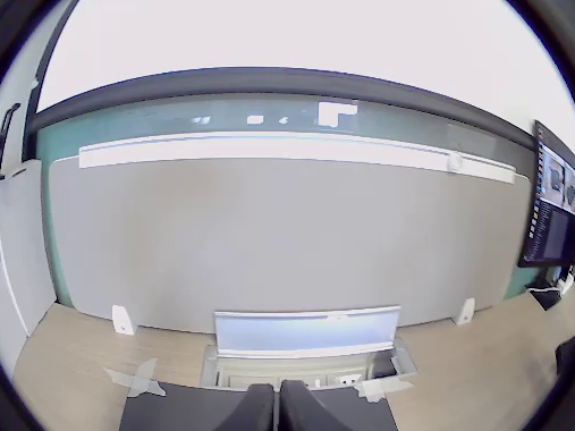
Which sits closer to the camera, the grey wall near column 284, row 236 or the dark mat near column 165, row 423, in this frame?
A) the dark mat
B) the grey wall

A

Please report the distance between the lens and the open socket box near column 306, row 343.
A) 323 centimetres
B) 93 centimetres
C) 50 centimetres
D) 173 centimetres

C

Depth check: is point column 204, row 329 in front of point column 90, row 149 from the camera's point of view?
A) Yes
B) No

B

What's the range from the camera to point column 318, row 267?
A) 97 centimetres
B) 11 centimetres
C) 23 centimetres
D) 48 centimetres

D

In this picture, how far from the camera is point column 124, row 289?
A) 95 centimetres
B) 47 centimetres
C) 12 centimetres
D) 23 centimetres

B

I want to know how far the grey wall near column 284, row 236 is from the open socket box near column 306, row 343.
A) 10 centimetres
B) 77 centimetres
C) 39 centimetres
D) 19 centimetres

D

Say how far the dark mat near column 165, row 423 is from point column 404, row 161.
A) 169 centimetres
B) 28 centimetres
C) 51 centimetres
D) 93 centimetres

C

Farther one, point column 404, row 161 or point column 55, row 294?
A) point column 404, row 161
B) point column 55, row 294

B

